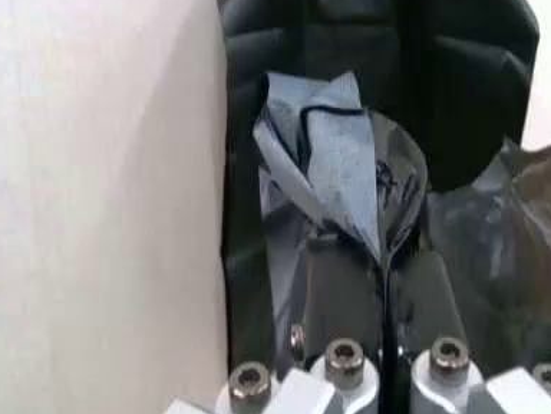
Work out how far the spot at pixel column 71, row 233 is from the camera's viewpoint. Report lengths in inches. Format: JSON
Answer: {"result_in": 15.1}
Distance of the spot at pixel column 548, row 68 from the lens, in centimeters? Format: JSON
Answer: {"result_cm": 47.4}
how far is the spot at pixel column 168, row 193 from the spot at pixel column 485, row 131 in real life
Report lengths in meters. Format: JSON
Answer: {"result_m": 0.274}
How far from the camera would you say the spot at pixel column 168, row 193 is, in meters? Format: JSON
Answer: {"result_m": 0.399}
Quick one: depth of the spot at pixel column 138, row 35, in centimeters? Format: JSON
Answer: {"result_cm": 36.2}
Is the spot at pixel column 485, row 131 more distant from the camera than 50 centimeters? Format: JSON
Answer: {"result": false}
